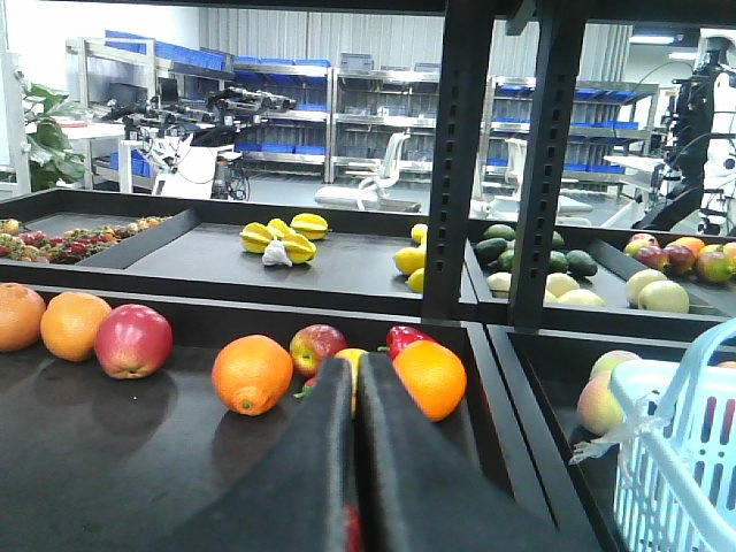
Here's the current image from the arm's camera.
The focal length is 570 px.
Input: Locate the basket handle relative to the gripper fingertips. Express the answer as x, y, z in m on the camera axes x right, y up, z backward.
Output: [0.229, -0.034, -0.260]
